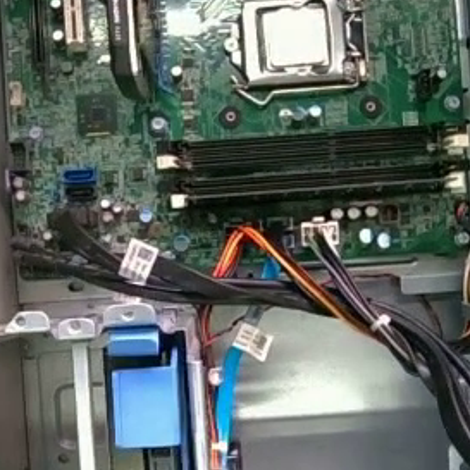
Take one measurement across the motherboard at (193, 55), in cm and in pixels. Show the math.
True span ≈ 24.4 cm
Opposite edges: (5, 61), (459, 47)
Apparent span = √((459 - 5)² + (61 - 47)²) = 454 px
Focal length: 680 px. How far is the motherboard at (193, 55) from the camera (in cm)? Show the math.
Depth = focal length · true span / apparent span = 680 · 24.4 / 454 = 36.5 cm
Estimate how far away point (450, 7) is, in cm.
36.3
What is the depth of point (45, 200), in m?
0.365
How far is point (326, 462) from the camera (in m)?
0.380
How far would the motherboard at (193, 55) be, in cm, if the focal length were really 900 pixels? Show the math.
Depth = focal length · true span / apparent span = 900 · 24.4 / 454 = 48.4 cm
